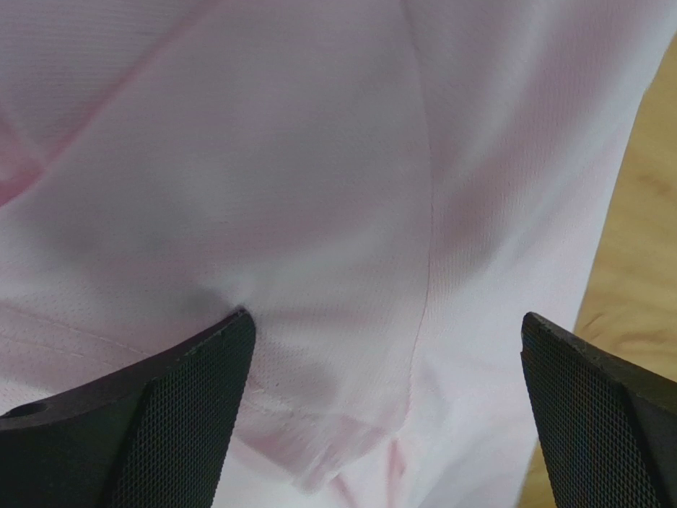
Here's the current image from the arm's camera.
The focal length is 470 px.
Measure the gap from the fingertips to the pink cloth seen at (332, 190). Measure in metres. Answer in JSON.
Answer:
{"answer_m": 0.045}
